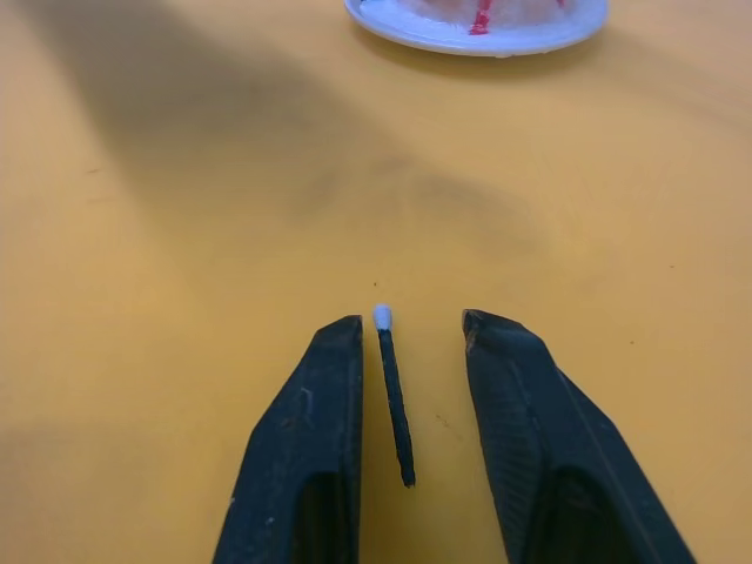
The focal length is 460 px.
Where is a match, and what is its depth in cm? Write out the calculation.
Location: (395, 394)
Opposite edges: (381, 304), (408, 486)
Size in pixels = sqrt((408 - 381)^2 + (486 - 304)^2) = 184 px
Real size ≈ 4.0 cm
Depth = focal length * real size / size in pixels = 460 * 4.0 / 184 = 10.0 cm
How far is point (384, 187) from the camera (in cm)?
13.8
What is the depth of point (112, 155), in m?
0.15
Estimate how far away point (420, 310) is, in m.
0.11
